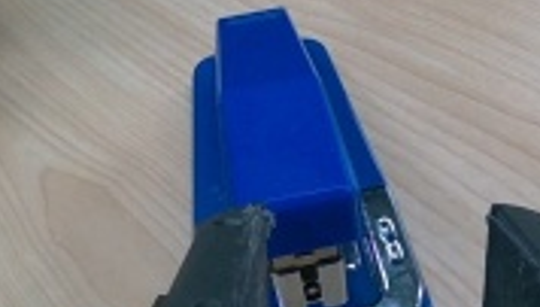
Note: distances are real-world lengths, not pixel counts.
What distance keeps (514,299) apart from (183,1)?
23.6 cm

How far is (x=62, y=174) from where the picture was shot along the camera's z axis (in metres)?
0.225

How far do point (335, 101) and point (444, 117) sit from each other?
1.48 inches

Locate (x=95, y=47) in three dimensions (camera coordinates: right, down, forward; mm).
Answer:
(-70, -42, 279)

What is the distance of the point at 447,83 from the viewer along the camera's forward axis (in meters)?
0.230

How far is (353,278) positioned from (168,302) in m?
0.084

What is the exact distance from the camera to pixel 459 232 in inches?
7.16

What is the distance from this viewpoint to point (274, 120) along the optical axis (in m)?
0.141

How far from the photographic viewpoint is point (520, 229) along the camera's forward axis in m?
0.090

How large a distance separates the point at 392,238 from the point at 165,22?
0.530ft

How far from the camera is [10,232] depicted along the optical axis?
0.685 ft

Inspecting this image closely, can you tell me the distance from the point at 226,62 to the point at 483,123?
9.2 centimetres

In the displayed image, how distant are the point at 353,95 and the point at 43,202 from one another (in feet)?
0.357

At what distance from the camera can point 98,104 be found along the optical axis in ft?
0.821

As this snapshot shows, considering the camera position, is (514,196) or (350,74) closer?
(514,196)

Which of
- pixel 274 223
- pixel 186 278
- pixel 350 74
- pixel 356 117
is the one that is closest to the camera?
pixel 186 278

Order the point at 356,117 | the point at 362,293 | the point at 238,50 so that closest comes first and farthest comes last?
the point at 362,293, the point at 238,50, the point at 356,117

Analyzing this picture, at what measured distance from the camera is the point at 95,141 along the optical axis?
0.235 metres

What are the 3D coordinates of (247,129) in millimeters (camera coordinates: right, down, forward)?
(-4, -5, 140)

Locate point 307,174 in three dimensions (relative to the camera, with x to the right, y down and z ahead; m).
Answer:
(0.007, 0.004, 0.124)

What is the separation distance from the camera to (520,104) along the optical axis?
0.216 metres

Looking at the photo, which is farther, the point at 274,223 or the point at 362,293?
the point at 362,293

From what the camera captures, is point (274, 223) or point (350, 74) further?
point (350, 74)
